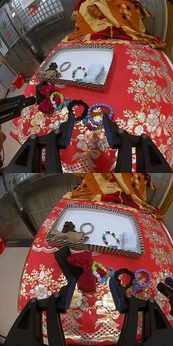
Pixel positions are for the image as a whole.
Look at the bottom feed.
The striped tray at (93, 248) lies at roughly 24.6 centimeters from the camera.
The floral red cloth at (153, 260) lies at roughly 24.4 centimeters from the camera.
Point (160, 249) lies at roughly 26.6 centimeters from the camera.
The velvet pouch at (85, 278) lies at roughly 19.8 centimeters from the camera.
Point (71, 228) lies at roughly 27.9 centimeters from the camera.
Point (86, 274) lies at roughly 20.2 centimeters from the camera.
